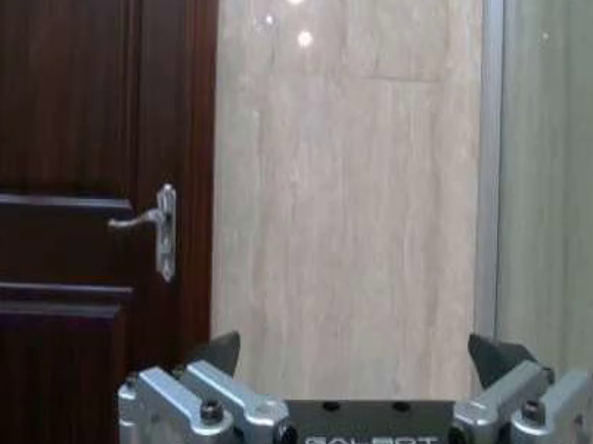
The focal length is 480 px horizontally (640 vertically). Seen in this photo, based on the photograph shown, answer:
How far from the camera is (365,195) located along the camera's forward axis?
89.9 centimetres

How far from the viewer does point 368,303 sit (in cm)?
90.6

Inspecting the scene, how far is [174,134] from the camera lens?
3.307 feet

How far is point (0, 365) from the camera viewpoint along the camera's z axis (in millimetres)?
1044

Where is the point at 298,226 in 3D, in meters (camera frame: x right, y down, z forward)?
(0.006, 0.006, 0.907)

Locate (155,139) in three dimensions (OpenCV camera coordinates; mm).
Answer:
(-294, -131, 1010)

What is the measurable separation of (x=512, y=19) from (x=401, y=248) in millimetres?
383

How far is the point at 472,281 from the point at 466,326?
0.222 feet

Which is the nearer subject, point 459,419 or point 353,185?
point 459,419

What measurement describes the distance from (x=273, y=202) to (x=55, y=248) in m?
0.484

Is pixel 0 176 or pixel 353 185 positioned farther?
pixel 0 176

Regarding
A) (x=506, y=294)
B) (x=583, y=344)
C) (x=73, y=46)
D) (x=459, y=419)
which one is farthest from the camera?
(x=73, y=46)

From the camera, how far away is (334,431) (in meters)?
0.133

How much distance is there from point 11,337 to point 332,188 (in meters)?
0.721

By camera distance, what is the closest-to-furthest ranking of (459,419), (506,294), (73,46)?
(459,419)
(506,294)
(73,46)

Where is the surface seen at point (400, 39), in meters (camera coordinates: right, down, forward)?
(0.201, -0.264, 0.885)

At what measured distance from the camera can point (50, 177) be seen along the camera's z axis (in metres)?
1.024

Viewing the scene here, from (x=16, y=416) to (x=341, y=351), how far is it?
700 millimetres

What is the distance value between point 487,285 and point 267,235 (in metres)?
0.420

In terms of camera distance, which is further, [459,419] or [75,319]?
[75,319]

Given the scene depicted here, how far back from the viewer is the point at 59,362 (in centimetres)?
104.0

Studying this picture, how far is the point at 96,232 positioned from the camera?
102.5cm

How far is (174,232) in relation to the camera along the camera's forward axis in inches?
39.69
